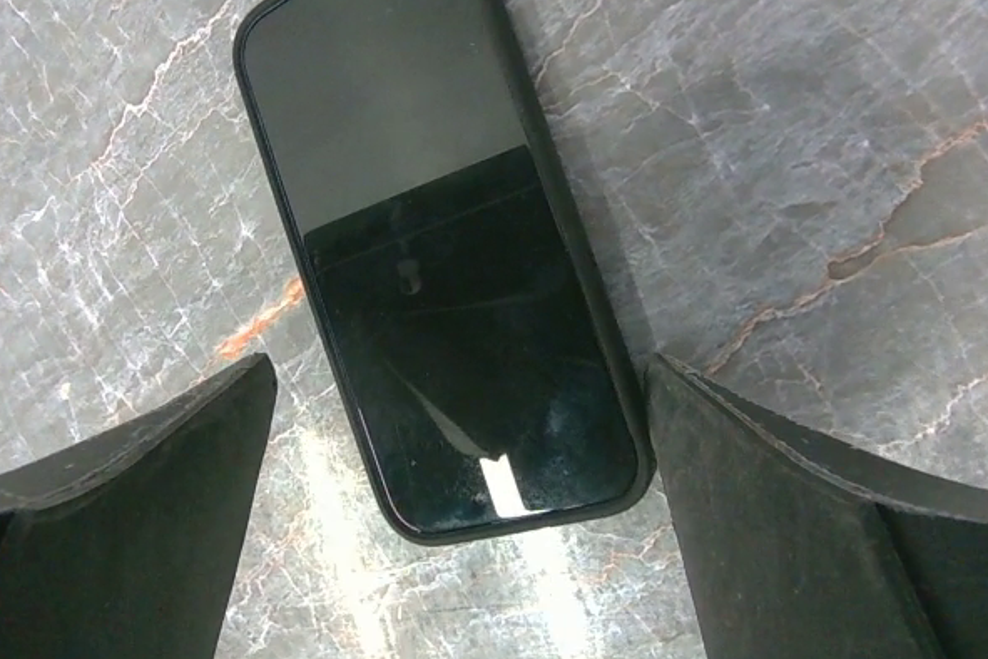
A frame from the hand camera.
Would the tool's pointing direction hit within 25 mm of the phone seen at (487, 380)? yes
